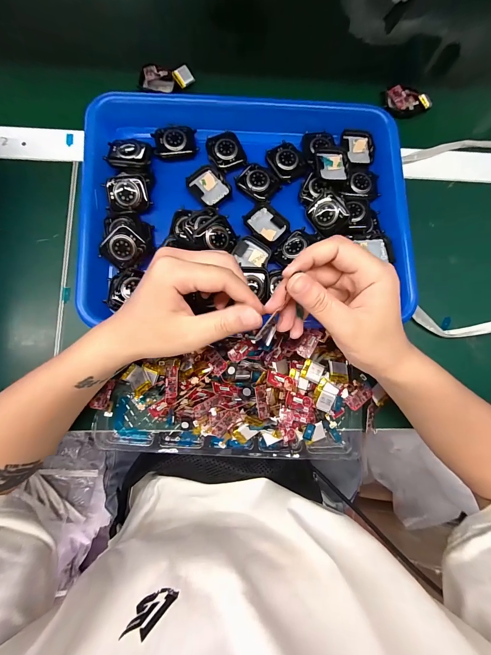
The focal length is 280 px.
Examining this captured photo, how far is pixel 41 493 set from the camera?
2.446ft

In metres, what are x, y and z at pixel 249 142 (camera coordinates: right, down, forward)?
(0.004, -0.205, 0.314)

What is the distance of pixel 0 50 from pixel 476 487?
1.775m

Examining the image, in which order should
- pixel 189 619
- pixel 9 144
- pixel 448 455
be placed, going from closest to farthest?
pixel 189 619 → pixel 448 455 → pixel 9 144

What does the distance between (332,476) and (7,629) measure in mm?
422

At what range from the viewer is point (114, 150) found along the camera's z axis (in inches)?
11.43

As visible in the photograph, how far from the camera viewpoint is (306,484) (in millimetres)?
405

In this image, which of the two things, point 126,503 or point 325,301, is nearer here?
point 325,301

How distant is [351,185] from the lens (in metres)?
0.313

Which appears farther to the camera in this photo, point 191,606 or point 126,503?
point 126,503

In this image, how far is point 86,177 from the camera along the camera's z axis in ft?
0.899

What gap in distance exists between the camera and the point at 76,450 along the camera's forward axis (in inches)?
30.22

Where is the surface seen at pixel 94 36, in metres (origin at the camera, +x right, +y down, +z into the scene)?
(-0.608, -1.173, 1.145)

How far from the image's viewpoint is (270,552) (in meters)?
0.245

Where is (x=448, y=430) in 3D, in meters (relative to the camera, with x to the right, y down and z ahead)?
(0.185, 0.094, 0.259)

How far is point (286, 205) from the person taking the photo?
30.7 centimetres

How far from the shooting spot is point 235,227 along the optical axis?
296 mm

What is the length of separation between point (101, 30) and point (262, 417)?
1626 mm

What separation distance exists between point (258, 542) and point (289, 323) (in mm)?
205

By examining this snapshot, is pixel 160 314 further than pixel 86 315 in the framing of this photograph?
No

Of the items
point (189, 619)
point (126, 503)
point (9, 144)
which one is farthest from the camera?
point (126, 503)

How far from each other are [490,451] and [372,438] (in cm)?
54.4

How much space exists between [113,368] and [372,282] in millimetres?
201
